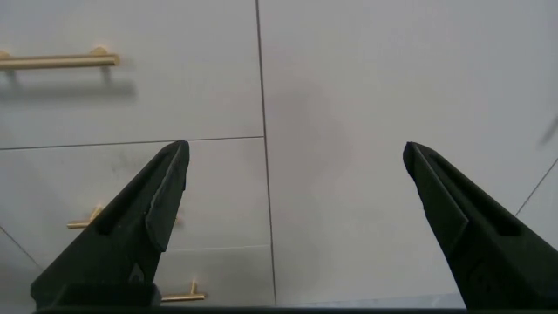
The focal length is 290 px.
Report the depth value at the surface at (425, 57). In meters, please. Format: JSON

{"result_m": 0.286}

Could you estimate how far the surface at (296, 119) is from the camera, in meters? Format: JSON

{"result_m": 0.323}

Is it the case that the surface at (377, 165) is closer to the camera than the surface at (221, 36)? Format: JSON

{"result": false}

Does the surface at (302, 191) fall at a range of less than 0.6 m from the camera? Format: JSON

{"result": true}

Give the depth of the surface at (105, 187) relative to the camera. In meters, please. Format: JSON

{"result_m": 0.369}

